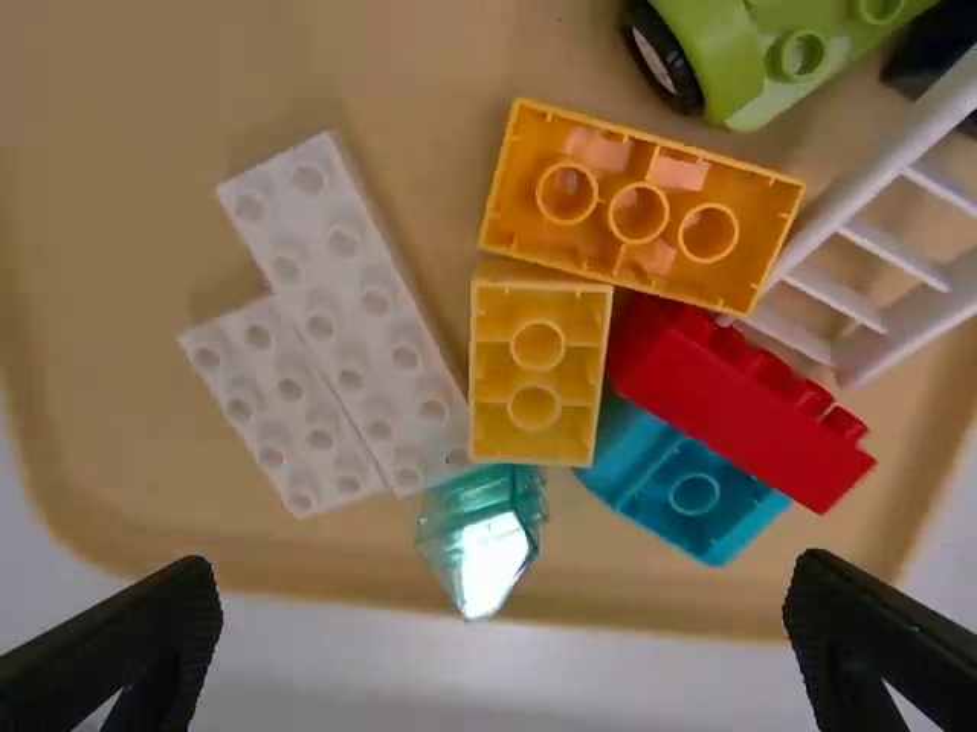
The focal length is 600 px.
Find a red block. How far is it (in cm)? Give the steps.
Position in the image: (693, 372)
Edge pixels: (711, 447), (769, 352)
Span in pixels = sqrt((769 - 711)**2 + (447 - 352)**2) = 111 px
True span ~ 2.7 cm
Distance = focal length * true span / span in pixels = 600 * 2.7 / 111 = 14.6 cm
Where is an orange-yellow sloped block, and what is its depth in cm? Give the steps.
Position in the image: (596, 199)
Edge pixels: (496, 172), (779, 249)
Span in pixels = sqrt((779 - 496)**2 + (249 - 172)**2) = 293 px
True span ~ 6.5 cm
Distance = focal length * true span / span in pixels = 600 * 6.5 / 293 = 13.3 cm
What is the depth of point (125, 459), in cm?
19.4
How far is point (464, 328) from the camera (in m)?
0.171
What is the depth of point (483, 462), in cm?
17.7
